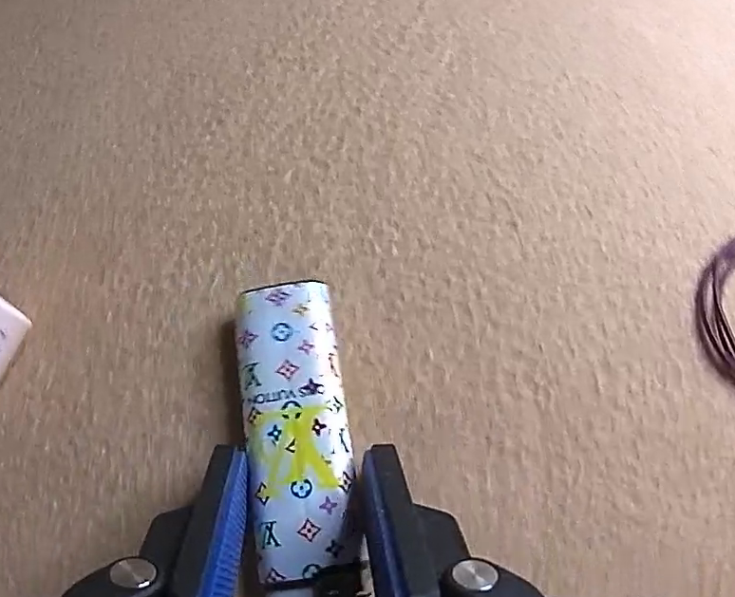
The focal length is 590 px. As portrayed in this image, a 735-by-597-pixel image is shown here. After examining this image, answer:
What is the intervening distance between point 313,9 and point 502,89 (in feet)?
0.244

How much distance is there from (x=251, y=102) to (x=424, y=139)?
0.055 meters

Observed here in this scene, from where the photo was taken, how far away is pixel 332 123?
169mm

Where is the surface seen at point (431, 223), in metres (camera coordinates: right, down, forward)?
(0.017, -0.020, 0.154)

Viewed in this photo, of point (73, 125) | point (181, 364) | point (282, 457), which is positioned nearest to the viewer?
point (282, 457)

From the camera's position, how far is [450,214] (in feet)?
0.510

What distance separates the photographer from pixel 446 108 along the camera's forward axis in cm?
17.1

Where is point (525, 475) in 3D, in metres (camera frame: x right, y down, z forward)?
(0.037, 0.040, 0.127)

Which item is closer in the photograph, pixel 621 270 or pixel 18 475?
pixel 18 475

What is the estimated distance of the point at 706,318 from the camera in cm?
14.0

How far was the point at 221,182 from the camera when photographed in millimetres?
162

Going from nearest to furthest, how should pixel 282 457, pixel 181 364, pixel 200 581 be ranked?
pixel 200 581
pixel 282 457
pixel 181 364

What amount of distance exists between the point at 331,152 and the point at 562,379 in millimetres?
88

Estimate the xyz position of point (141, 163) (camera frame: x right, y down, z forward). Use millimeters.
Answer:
(-68, -41, 165)

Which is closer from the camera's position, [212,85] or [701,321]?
[701,321]

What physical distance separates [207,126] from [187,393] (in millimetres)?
84

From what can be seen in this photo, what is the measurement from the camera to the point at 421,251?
0.151 metres

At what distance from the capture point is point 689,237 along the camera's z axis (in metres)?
0.152

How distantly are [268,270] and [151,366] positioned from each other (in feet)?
0.127

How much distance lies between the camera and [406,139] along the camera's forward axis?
16.6 cm

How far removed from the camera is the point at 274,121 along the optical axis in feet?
0.559

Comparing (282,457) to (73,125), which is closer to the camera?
(282,457)

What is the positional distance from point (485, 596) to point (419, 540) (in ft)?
0.055
